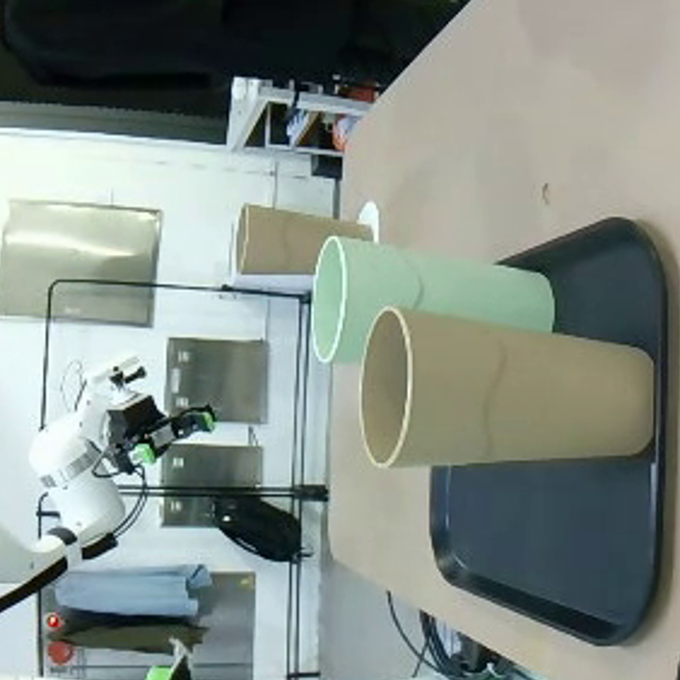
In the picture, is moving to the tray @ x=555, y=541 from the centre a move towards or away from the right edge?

towards

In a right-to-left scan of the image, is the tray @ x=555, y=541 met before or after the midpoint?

before

